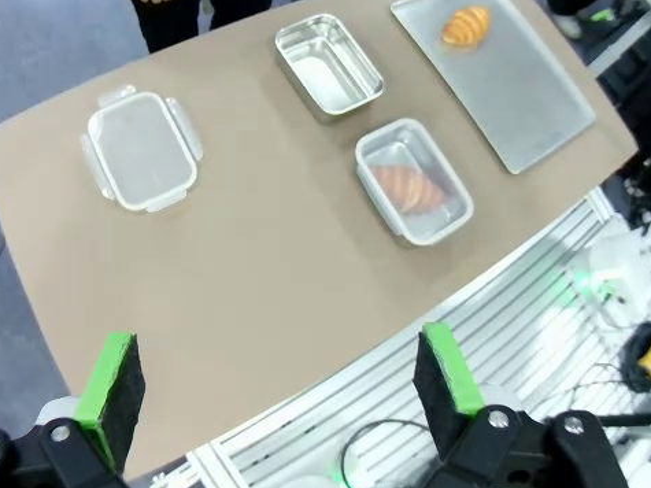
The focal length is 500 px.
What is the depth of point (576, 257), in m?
0.946
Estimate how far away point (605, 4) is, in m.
2.411
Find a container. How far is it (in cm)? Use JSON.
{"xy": [336, 78], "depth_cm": 84.9}
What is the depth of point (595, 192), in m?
1.009
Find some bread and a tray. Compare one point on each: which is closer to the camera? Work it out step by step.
Bread: pixel (409, 189), depth ≈ 78.4 cm
Tray: pixel (513, 85), depth ≈ 90.2 cm
Comparison: 78.4 < 90.2
Answer: bread
